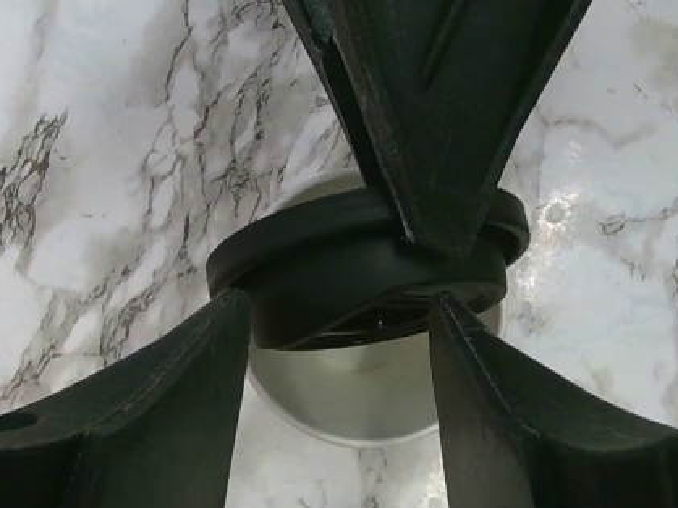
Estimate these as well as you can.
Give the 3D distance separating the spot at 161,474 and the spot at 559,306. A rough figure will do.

approx 25 centimetres

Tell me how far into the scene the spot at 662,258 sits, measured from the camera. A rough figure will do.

Roughly 30 centimetres.

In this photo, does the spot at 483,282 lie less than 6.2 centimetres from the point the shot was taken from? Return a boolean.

False

